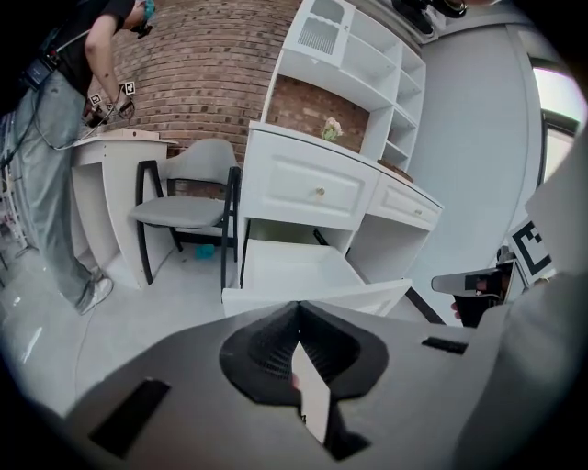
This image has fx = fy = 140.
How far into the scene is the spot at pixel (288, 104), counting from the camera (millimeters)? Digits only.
729
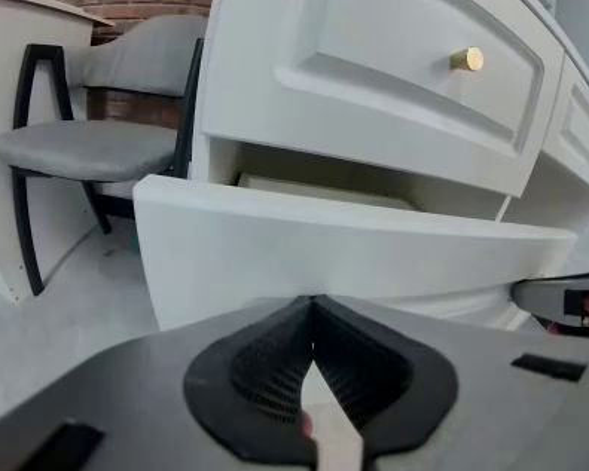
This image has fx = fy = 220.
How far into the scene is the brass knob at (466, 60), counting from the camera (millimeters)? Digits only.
109
